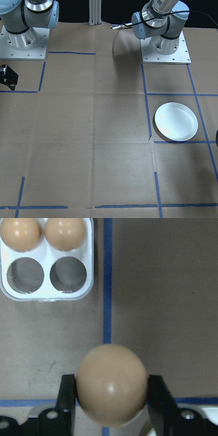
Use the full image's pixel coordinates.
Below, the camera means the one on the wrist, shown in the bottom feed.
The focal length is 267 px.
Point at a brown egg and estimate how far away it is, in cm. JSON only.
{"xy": [111, 383], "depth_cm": 13.4}
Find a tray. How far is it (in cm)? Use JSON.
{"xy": [45, 291], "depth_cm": 29.3}
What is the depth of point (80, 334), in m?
0.336
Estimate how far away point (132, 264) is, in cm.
31.9
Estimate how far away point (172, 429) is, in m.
0.104
